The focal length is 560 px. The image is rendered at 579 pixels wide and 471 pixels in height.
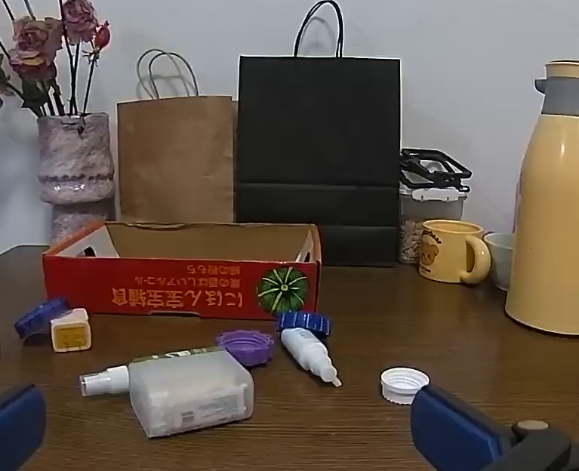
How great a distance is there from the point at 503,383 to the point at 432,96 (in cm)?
60.0

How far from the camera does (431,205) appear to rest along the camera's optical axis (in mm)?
872

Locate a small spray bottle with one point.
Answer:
(109, 380)

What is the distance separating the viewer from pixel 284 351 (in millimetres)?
551

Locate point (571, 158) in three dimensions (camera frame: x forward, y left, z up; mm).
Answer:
(566, -316, 87)

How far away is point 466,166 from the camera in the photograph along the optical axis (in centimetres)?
97.2

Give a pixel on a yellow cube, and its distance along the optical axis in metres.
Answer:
[71,330], 0.522 metres

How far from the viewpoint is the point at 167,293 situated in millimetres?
630

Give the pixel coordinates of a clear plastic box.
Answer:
(193, 392)

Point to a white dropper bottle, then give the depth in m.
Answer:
(309, 353), 0.498 m

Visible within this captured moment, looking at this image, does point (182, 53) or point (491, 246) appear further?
point (182, 53)

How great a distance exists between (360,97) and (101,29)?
0.40 meters

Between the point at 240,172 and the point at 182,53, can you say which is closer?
the point at 240,172

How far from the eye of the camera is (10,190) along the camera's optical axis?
3.266 ft

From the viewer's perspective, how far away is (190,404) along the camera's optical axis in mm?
388

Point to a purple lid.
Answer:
(246,346)

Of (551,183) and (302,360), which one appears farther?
(551,183)

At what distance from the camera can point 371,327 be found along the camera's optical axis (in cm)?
62.5

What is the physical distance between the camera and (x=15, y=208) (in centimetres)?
100.4

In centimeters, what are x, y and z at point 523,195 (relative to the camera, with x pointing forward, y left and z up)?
(63.0, -28.1, 4.9)

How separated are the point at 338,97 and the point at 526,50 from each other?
0.39m

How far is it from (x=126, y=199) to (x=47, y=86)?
24.2 centimetres

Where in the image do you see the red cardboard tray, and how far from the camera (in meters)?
(184, 289), 0.629 meters
